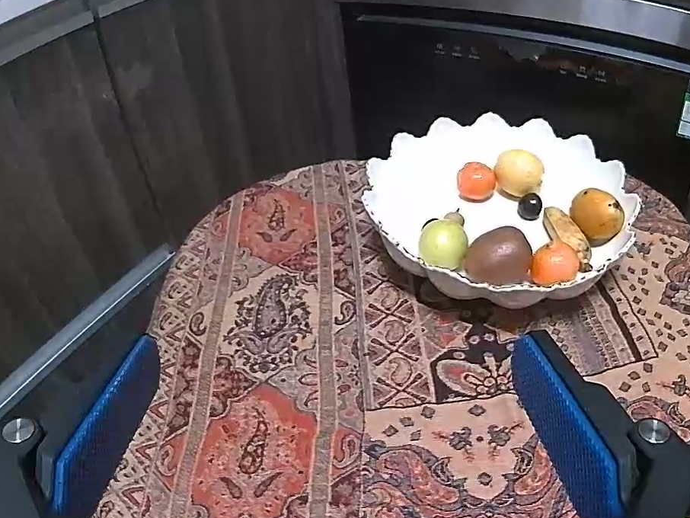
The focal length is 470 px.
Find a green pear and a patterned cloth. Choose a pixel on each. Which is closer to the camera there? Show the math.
Green pear: pixel (443, 242), depth ≈ 42.4 cm
Patterned cloth: pixel (310, 418), depth ≈ 34.0 cm
Compare the depths: 34.0 < 42.4
Answer: patterned cloth
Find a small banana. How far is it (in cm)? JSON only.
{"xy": [565, 229], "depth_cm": 43.3}
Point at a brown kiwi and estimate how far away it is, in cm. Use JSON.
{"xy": [499, 254], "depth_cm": 39.6}
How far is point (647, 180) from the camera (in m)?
0.589
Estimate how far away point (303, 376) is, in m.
0.373
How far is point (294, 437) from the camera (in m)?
0.324
